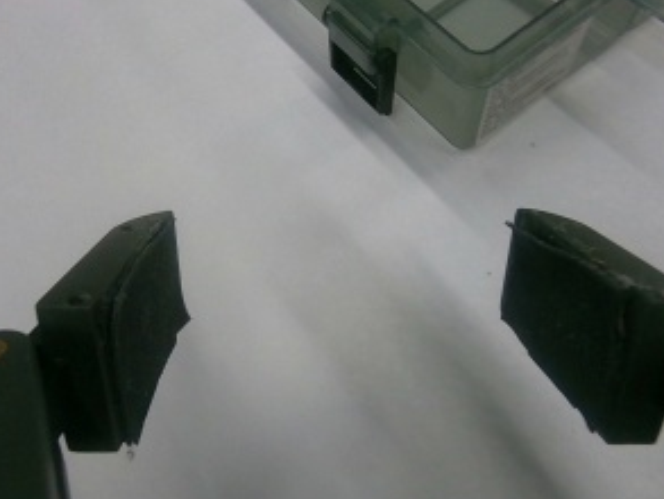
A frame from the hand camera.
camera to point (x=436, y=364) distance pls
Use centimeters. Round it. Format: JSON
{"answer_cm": 13}
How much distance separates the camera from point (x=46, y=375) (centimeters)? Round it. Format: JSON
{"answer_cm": 7}
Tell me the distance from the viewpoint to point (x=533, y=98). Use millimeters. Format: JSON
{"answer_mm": 148}
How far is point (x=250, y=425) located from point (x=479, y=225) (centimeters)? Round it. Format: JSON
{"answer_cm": 8}
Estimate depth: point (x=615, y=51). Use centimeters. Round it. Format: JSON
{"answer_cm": 16}
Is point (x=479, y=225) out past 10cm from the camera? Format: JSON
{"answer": true}
